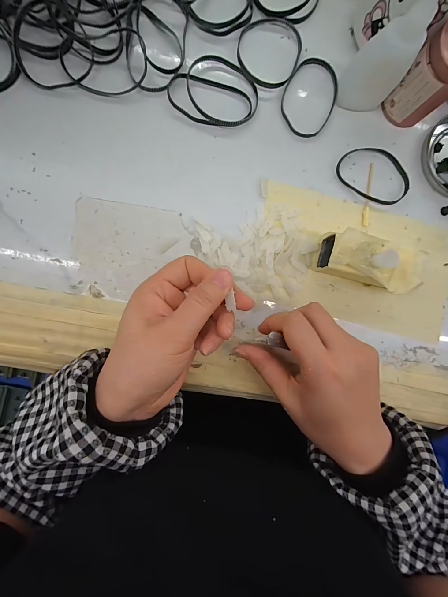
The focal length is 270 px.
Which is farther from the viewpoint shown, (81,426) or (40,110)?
(40,110)

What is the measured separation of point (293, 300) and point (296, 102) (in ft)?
0.590

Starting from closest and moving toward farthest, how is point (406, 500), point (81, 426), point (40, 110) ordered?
1. point (81, 426)
2. point (406, 500)
3. point (40, 110)

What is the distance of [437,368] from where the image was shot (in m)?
0.270

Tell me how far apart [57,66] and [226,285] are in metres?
0.236

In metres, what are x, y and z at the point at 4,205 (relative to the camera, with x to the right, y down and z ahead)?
(-0.187, -0.079, 0.232)

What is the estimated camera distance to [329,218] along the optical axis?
25.5 cm

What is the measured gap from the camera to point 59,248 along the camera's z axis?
0.236 m

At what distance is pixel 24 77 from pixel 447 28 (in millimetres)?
325

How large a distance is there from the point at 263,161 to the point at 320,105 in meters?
0.073

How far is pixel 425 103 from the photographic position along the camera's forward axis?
0.741 feet

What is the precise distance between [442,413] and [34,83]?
47.9 cm

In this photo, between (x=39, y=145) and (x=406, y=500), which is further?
(x=39, y=145)

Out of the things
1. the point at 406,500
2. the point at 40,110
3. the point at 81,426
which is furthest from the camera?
the point at 40,110

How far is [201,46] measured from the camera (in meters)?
0.236

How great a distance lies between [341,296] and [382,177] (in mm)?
119

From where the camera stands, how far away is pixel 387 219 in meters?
0.260

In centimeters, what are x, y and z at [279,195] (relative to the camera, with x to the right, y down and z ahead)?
(5.1, -9.5, 24.9)

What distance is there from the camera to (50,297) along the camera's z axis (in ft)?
0.774

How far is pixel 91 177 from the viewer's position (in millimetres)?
237

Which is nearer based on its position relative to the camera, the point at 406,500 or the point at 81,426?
the point at 81,426

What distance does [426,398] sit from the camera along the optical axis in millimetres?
267

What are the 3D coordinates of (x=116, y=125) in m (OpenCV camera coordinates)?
(-0.093, -0.150, 0.237)
